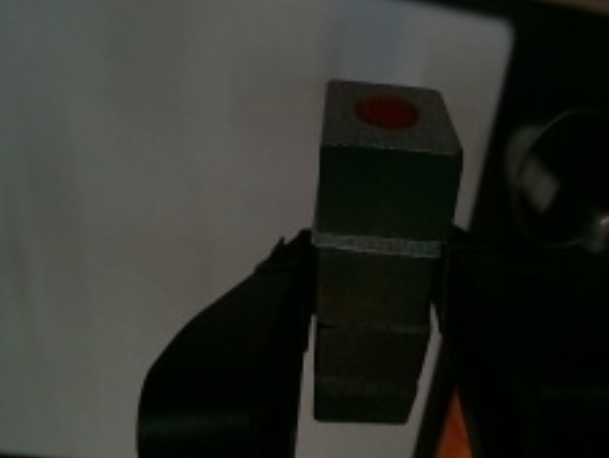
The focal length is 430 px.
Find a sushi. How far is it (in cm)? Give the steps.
Location: (385, 215)
Opposite edges: (318, 249), (437, 261)
Apparent span = sqrt((437 - 318)^2 + (261 - 249)^2) = 120 px
Physical span: about 3.5 cm
Depth = focal length * physical span / apparent span = 430 * 3.5 / 120 = 12.5 cm
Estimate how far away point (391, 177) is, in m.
0.116
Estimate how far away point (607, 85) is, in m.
0.227
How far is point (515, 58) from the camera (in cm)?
22.3
